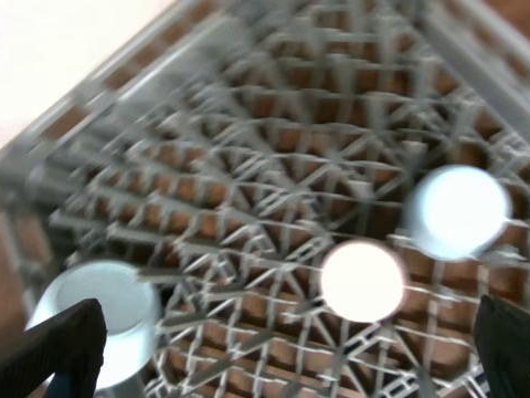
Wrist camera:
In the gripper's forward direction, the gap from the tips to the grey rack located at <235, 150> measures 32.2 centimeters.
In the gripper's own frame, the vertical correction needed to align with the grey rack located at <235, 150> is 5.1 centimeters down.
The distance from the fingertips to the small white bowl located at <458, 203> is 19.6 centimeters.
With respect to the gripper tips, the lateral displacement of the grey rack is 6.7 centimeters left.
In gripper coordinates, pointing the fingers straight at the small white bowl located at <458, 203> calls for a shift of 11.5 centimeters right and 3.7 centimeters down.
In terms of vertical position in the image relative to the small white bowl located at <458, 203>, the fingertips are further down.
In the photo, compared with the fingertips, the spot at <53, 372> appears lower.
